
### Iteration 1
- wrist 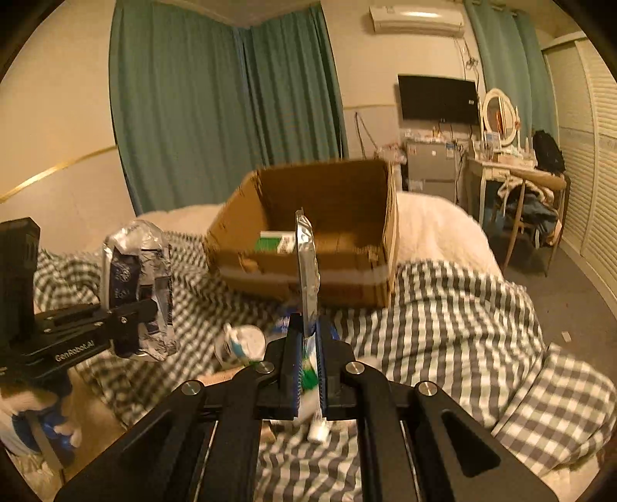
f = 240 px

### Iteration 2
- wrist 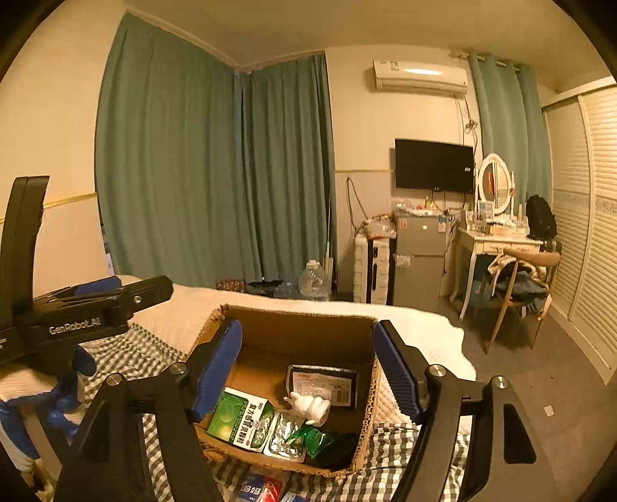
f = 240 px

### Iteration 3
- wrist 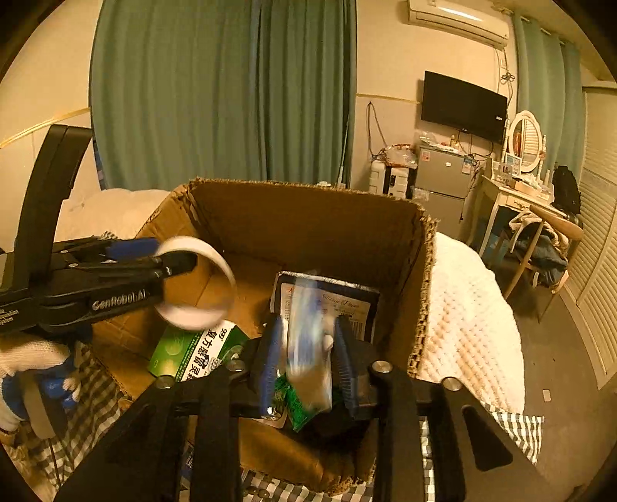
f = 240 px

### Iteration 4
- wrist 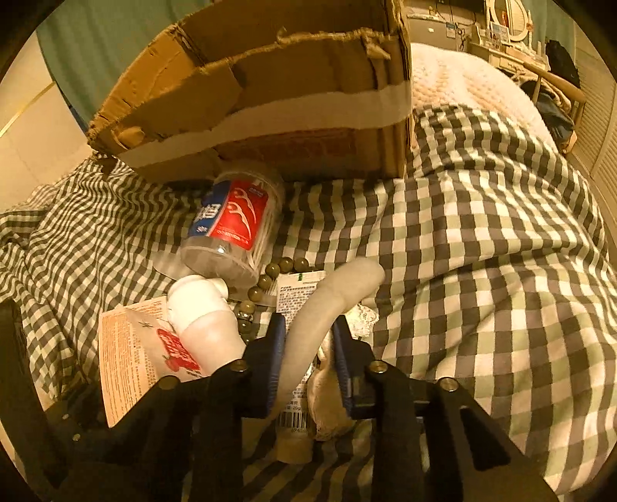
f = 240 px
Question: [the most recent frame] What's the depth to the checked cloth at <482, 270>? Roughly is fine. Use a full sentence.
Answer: The camera's distance to the checked cloth at <482, 270> comes out to 106 millimetres.

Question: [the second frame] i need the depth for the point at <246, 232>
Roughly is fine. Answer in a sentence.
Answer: Along the camera's viewing axis, the point at <246, 232> is 2301 millimetres out.

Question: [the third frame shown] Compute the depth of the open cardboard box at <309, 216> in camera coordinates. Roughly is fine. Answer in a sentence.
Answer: Seen from the camera, the open cardboard box at <309, 216> lies at a depth of 241 millimetres.

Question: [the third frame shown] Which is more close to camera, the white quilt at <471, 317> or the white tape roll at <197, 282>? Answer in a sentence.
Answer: Of the white quilt at <471, 317> and the white tape roll at <197, 282>, nearest the camera position is the white quilt.

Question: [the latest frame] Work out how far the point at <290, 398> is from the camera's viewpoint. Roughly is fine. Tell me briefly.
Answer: The point at <290, 398> sits 98 millimetres from the camera.

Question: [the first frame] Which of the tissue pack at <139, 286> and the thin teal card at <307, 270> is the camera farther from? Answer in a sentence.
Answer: Between the tissue pack at <139, 286> and the thin teal card at <307, 270>, the one lying at greater depth is the tissue pack.

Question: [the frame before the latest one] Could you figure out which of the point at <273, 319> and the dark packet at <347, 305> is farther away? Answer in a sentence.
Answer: Of the point at <273, 319> and the dark packet at <347, 305>, the more distant from the viewpoint is the dark packet at <347, 305>.

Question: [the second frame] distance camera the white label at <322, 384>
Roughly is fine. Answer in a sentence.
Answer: The white label at <322, 384> is at a depth of 355 millimetres.

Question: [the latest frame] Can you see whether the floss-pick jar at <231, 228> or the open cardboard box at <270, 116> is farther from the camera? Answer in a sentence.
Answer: Depth comparison of the floss-pick jar at <231, 228> and the open cardboard box at <270, 116>: the farther is the floss-pick jar.

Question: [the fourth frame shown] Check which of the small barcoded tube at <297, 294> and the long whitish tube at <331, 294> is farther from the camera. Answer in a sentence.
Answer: Seen from the camera, of the small barcoded tube at <297, 294> and the long whitish tube at <331, 294> the further one is the small barcoded tube.

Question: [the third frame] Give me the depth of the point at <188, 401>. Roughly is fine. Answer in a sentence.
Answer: The distance from the camera to the point at <188, 401> is 62 millimetres.

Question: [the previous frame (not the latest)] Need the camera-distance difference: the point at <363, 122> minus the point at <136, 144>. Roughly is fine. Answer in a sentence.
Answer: The point at <363, 122> is farther from the camera than the point at <136, 144> by 767 millimetres.

